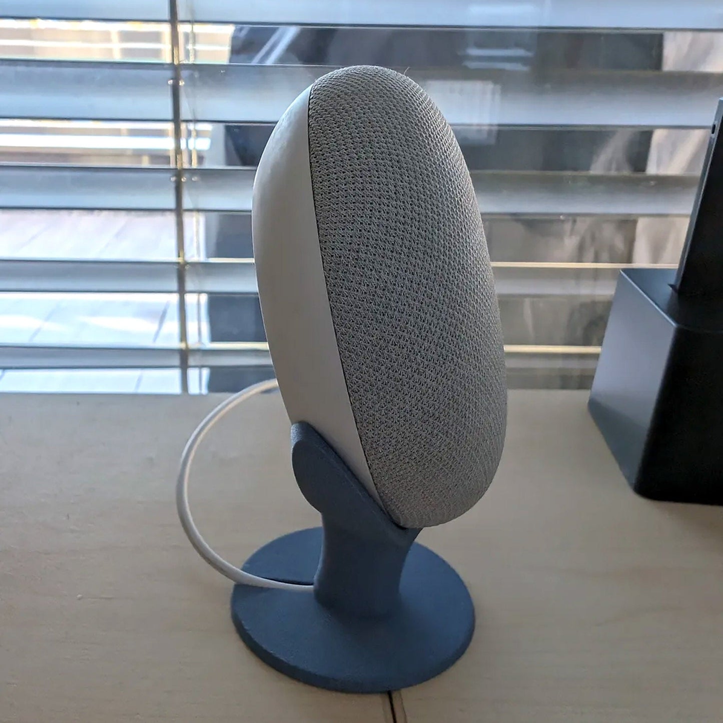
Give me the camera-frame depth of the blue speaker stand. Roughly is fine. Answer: I'd say 252 mm.
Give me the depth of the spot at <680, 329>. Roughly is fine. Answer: I'd say 295 mm.
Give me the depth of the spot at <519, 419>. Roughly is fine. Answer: I'd say 351 mm.
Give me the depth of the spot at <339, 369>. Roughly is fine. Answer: I'd say 214 mm.
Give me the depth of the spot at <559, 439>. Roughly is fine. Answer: I'd say 339 mm.
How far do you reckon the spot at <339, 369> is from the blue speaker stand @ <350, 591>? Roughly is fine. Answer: I'd say 61 mm.
